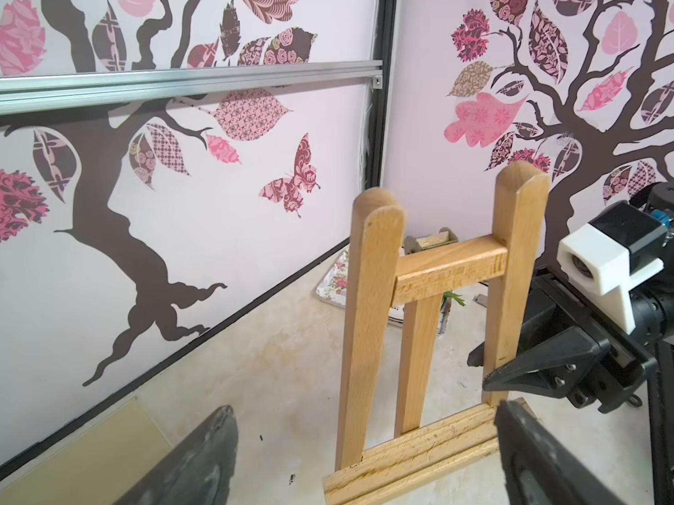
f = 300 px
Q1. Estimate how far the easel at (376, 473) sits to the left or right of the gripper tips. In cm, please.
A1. right by 1.0 cm

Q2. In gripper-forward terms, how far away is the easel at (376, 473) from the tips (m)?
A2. 0.075 m

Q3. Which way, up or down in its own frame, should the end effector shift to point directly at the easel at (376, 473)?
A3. down

